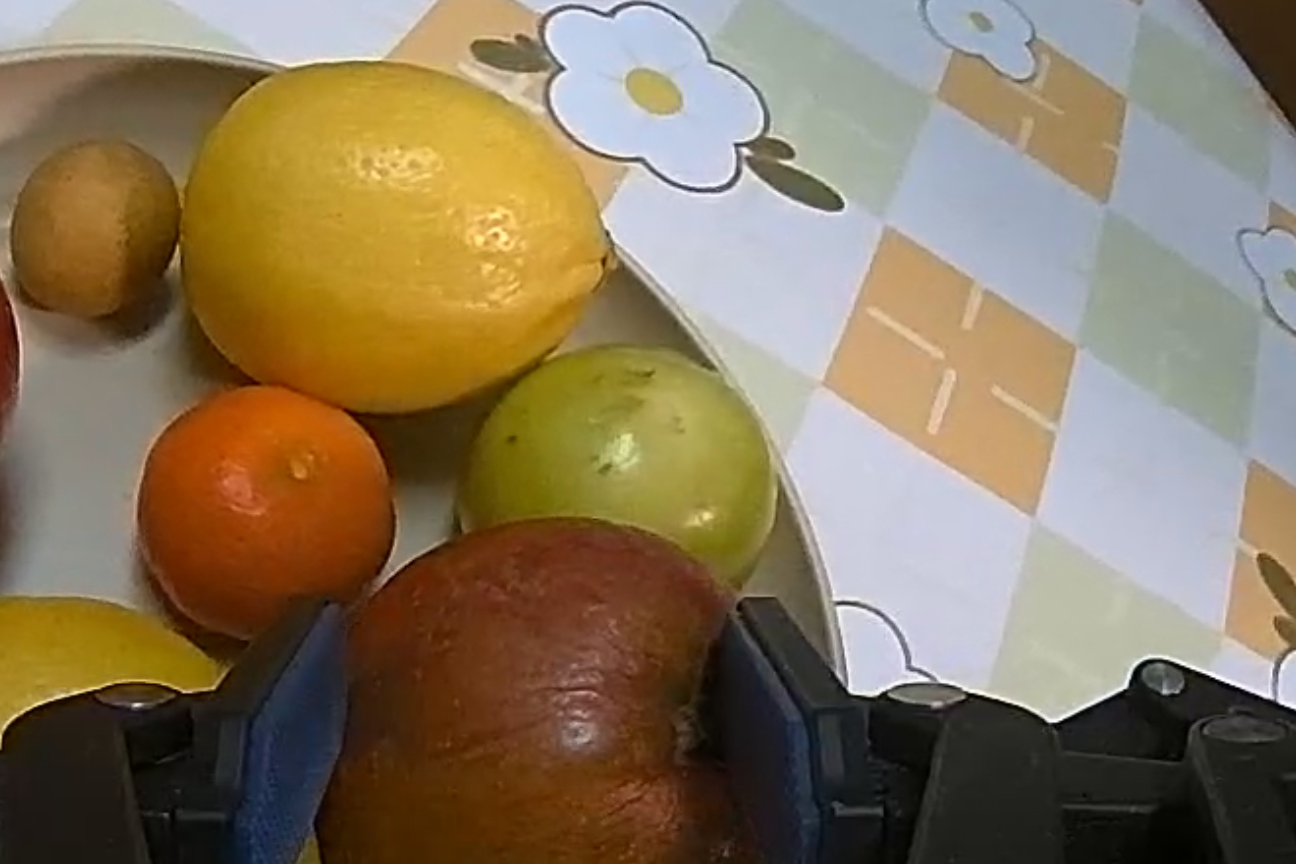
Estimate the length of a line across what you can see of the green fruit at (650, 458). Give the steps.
Physical size ≈ 4.5 cm
Opposite edges: (484, 422), (778, 487)
Size in the image = sqrt((778 - 484)^2 + (487 - 422)^2) = 301 px
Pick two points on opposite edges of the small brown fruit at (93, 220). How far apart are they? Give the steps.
Physical size ≈ 2.9 cm
Opposite edges: (83, 325), (102, 140)
Size in the image = sqrt((102 - 83)^2 + (325 - 140)^2) = 186 px
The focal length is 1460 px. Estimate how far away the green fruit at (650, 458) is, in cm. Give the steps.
Distance from the camera = focal length * physical size / size in the image = 1460 * 4.5 / 301 = 21.8 cm
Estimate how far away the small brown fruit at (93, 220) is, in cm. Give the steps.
Distance from the camera = focal length * physical size / size in the image = 1460 * 2.9 / 186 = 22.8 cm
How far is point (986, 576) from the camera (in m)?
0.275
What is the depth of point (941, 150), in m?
0.349
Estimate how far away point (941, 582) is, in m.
0.270
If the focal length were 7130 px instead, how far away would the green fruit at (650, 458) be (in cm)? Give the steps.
Distance from the camera = focal length * physical size / size in the image = 7130 * 4.5 / 301 = 106.6 cm
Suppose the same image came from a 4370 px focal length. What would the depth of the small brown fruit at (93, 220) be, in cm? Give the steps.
Distance from the camera = focal length * physical size / size in the image = 4370 * 2.9 / 186 = 68.1 cm
